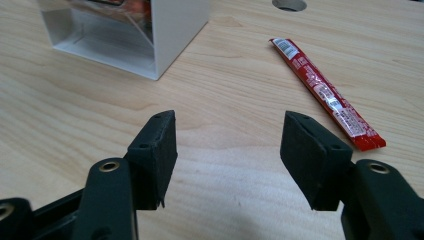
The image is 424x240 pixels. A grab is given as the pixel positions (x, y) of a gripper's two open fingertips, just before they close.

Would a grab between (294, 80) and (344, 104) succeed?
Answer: No

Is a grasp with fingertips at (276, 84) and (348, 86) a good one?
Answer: Yes

